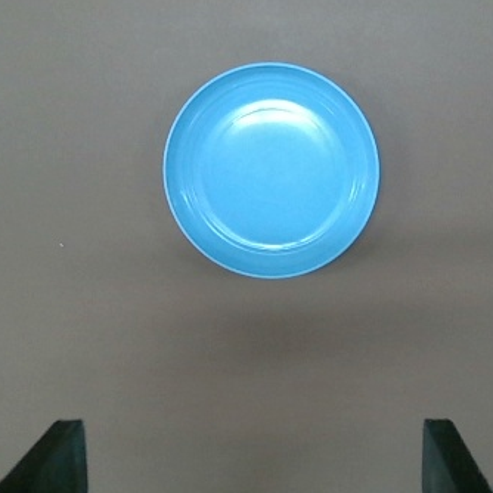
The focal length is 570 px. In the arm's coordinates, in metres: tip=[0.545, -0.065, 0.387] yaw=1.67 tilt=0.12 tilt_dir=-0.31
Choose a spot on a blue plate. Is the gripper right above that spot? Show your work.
Blue plate: pixel (269, 158)
Where the gripper would land: (300, 203)
Gap right in the picture ~ -0.029 m
Gap up in the picture ~ 0.043 m
Picture right, in the arm's axes = (cos(yaw), sin(yaw)) = (cos(1.67), sin(1.67)) = (-0.099, 0.995)
Picture up, in the arm's axes = (-sin(yaw), cos(yaw)) = (-0.995, -0.099)
Move = gap right * picture right + gap up * picture up = -0.029 * (-0.099, 0.995) + 0.043 * (-0.995, -0.099) = (-0.040, -0.033) m
Goal = tip + move = (0.545, -0.065) + (-0.040, -0.033) = (0.505, -0.098) m
Length of the move = sqrt((-0.040)**2 + (-0.033)**2) = 0.052 m
Lined up (within 0.02 m)? 0.052 >= 0.02, so no
